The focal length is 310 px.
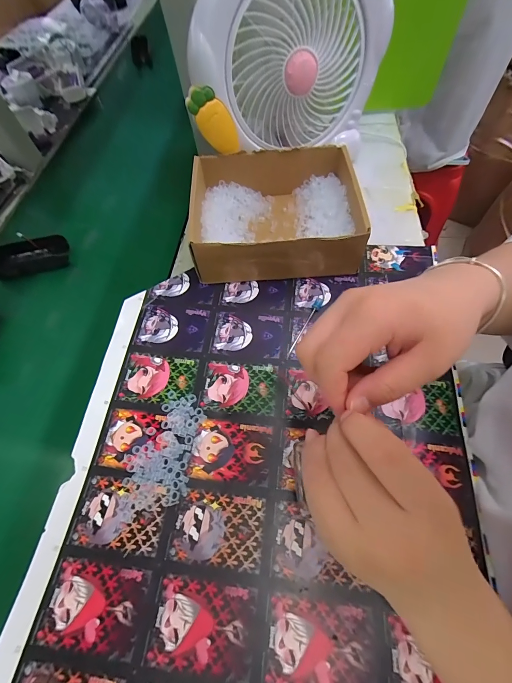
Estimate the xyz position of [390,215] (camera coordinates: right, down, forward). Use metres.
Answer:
(0.195, -0.183, 0.447)

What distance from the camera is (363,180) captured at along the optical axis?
18.58 inches

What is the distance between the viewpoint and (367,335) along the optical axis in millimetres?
177

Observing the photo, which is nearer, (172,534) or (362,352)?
(362,352)

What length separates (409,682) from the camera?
0.230 m

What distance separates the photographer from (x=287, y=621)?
9.96 inches

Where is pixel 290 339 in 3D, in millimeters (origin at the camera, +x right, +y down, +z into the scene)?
(41, -3, 368)

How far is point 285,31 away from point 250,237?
0.231 meters

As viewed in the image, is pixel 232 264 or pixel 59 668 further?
pixel 232 264

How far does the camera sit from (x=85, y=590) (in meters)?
0.267

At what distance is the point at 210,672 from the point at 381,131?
0.715m

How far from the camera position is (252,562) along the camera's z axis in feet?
0.891

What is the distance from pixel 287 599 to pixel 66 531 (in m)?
0.206

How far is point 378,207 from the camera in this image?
1.503ft

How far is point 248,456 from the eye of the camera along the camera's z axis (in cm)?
31.1

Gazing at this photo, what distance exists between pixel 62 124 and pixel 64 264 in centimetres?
35.5

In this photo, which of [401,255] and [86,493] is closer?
[86,493]

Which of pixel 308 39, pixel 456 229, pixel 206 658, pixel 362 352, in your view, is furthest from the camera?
pixel 456 229

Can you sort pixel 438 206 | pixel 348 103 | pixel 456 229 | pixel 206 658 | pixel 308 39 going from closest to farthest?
pixel 206 658 → pixel 308 39 → pixel 348 103 → pixel 438 206 → pixel 456 229

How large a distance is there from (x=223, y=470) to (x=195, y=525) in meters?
0.051

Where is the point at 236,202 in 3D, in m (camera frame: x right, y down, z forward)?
(-0.029, -0.202, 0.449)

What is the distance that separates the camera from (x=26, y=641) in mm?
254

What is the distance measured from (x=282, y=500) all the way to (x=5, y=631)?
24.5 centimetres
